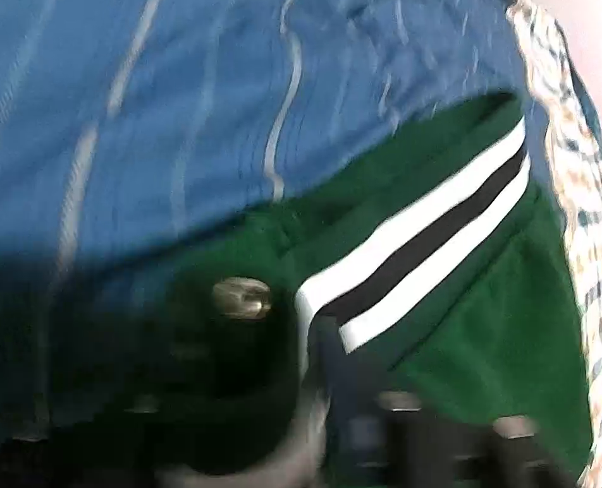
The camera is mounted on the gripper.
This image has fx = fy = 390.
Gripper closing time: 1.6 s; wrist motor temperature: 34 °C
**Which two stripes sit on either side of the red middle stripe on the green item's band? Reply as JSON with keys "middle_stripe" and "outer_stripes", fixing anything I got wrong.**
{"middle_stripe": "black, not red", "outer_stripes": "white"}

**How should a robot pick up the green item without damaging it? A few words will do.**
Pinch a fold gently, avoid yanking

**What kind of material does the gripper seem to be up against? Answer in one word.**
Cloth

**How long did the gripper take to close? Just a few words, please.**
1.6 seconds

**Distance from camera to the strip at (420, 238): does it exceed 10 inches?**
No.

